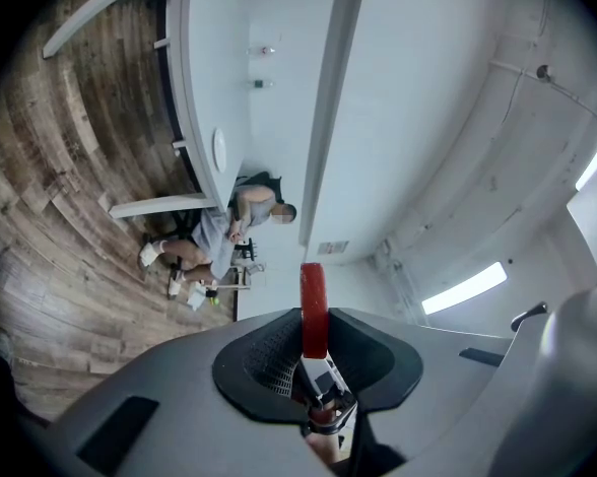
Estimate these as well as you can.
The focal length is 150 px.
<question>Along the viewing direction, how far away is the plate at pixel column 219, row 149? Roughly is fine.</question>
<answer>~54 cm</answer>
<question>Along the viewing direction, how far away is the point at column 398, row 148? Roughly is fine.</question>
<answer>~127 cm</answer>
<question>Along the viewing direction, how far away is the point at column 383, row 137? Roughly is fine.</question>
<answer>~118 cm</answer>
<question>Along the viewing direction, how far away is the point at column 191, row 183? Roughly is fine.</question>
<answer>~148 cm</answer>
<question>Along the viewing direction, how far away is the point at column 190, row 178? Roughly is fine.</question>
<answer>~146 cm</answer>
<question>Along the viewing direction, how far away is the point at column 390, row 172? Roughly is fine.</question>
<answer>~152 cm</answer>
